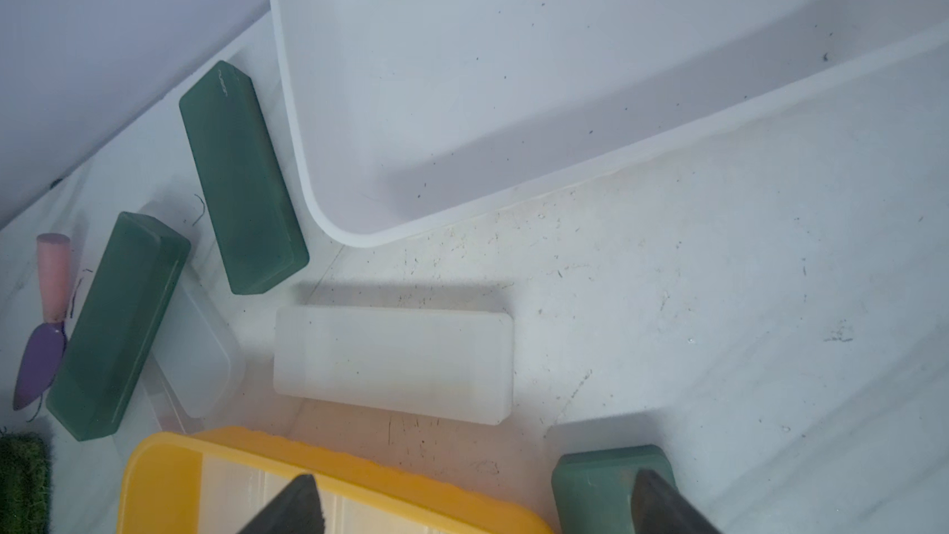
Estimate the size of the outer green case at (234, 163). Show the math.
True size ≈ 19.8 cm
Edge pixels: (205, 75), (274, 285)
Size in the image = √((274 - 205)² + (285 - 75)²) = 221 px
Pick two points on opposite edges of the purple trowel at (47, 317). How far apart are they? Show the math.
True size ≈ 19.9 cm
Edge pixels: (35, 399), (60, 234)
Size in the image = √((60 - 35)² + (399 - 234)²) = 167 px
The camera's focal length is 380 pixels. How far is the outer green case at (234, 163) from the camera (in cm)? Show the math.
Distance from the camera = focal length · true size / size in the image = 380 · 19.8 / 221 = 34.0 cm
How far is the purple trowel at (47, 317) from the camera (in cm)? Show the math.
Distance from the camera = focal length · true size / size in the image = 380 · 19.9 / 167 = 45.3 cm
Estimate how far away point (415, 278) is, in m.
0.29
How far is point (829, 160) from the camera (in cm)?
21.1
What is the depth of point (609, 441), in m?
0.24
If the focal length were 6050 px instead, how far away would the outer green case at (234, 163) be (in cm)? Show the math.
Distance from the camera = focal length · true size / size in the image = 6050 · 19.8 / 221 = 542.0 cm
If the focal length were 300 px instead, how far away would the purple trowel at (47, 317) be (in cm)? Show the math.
Distance from the camera = focal length · true size / size in the image = 300 · 19.9 / 167 = 35.7 cm
